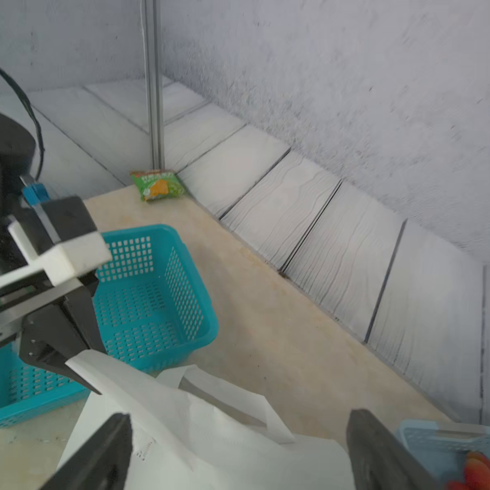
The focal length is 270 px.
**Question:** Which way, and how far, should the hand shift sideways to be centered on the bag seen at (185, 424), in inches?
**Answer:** 1.5 inches to the left.

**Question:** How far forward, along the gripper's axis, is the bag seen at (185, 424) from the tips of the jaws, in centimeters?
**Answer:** About 7.1 centimeters.

